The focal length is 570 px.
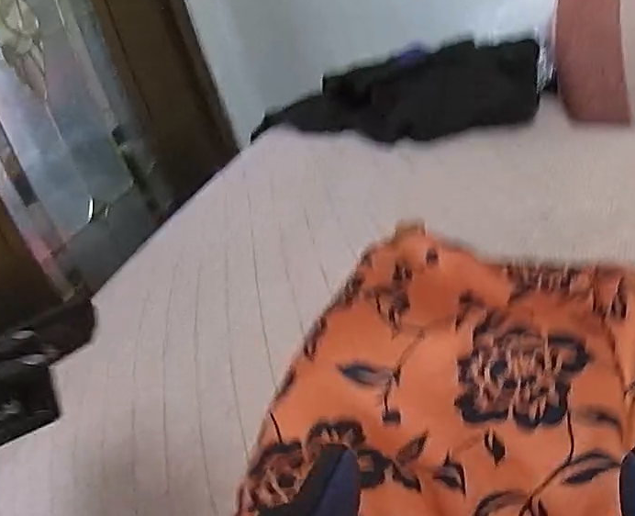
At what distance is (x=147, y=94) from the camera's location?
116.3 cm

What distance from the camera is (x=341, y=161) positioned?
76.8cm

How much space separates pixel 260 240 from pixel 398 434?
1.377ft

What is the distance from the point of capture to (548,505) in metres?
0.199

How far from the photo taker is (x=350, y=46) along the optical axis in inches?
45.72

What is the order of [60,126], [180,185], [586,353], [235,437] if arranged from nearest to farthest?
[586,353] → [235,437] → [60,126] → [180,185]

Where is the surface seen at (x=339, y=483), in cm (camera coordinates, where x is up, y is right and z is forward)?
(-4.4, 0.3, 10.6)

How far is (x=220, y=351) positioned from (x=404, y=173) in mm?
310

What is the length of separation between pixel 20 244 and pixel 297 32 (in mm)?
727

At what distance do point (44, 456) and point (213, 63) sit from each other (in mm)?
1004

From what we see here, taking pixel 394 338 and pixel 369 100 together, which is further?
pixel 369 100

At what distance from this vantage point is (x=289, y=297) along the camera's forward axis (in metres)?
0.539

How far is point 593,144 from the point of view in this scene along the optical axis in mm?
593

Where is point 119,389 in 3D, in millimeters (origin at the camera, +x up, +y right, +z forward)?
(-122, -201, 527)

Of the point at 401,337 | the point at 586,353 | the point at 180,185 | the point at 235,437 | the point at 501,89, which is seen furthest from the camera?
the point at 180,185

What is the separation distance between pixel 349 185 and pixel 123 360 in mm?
337

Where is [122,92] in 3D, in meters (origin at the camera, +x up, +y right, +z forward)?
(0.343, -0.428, 1.114)

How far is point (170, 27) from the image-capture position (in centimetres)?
118.1

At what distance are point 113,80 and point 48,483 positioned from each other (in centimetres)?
85.9

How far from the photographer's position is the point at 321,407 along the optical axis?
0.994 feet

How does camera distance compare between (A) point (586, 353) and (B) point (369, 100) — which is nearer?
(A) point (586, 353)

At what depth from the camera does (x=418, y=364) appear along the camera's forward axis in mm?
298

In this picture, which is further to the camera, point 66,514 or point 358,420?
point 66,514
